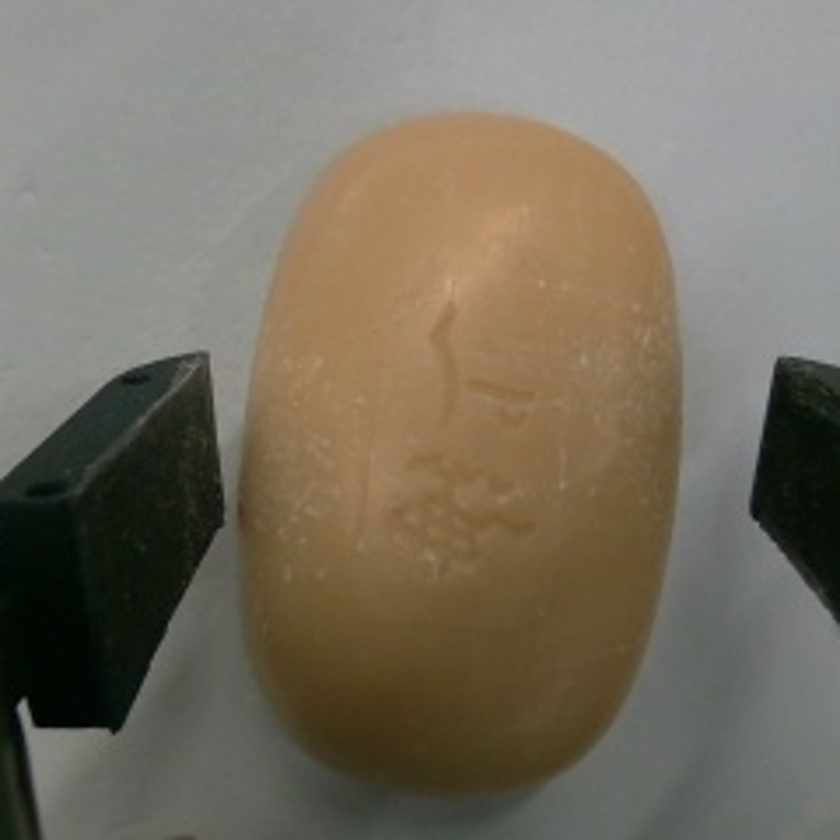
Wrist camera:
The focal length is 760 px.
Question: check: width of the smooth tan oval soap bar at column 460, row 481 < 80 mm?
Answer: Yes

Question: In the real world, how long is the smooth tan oval soap bar at column 460, row 481?
Answer: 85 mm

Question: Compute the depth of the smooth tan oval soap bar at column 460, row 481 in camera coordinates.
Answer: 80 mm

